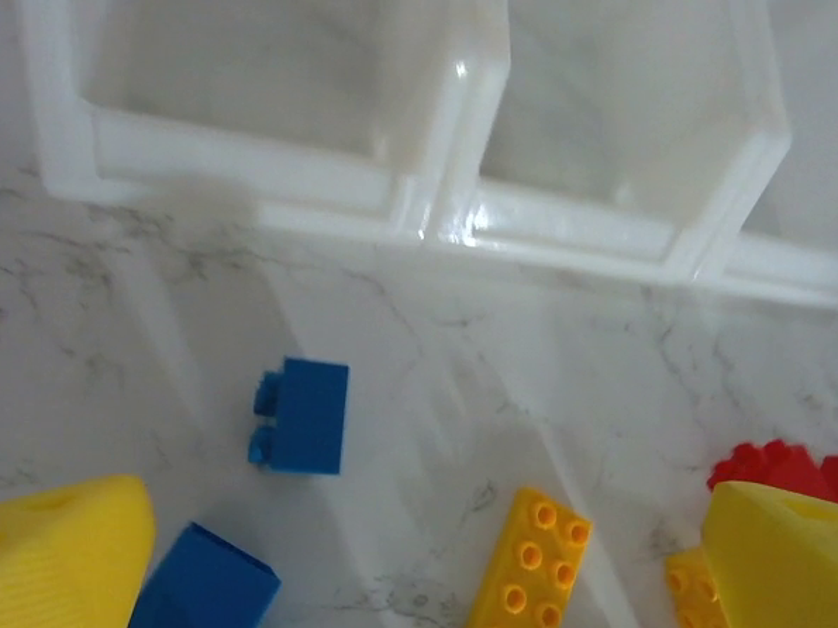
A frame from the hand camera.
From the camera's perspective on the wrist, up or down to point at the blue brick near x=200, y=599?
I'd say down.

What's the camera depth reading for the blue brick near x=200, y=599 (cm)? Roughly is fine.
That's 15 cm.

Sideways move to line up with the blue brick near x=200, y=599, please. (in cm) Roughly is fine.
It comes to 6 cm left.

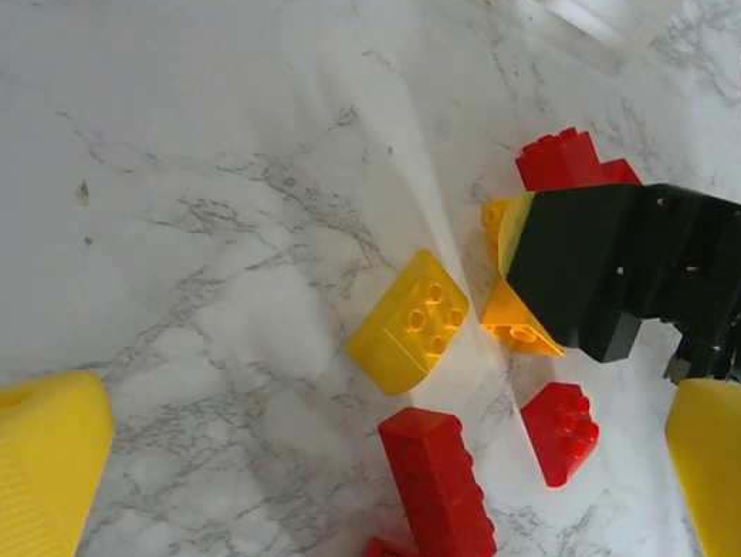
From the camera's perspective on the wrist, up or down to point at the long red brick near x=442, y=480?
I'd say down.

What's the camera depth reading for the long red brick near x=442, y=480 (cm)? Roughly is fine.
That's 22 cm.

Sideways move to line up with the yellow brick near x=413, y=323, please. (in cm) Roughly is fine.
It comes to 1 cm right.

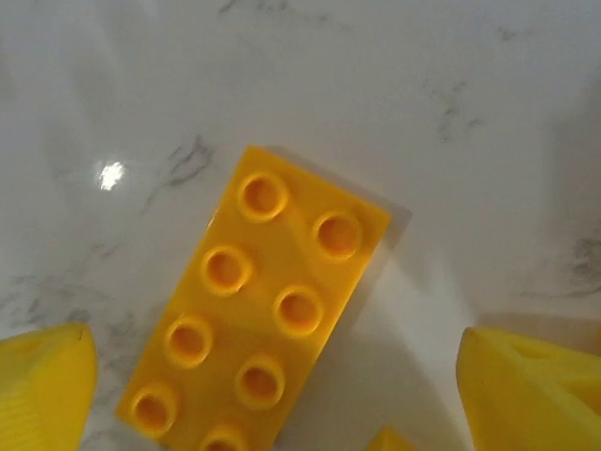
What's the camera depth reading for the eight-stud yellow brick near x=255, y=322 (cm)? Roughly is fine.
That's 9 cm.

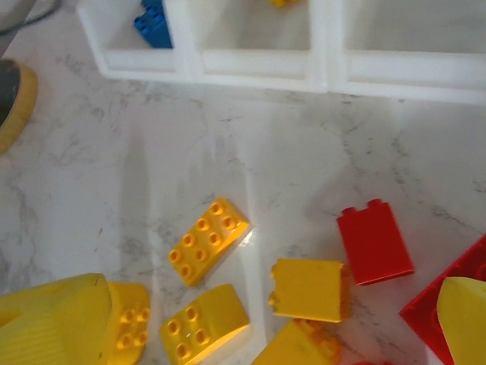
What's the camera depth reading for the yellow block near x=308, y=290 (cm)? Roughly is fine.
That's 19 cm.

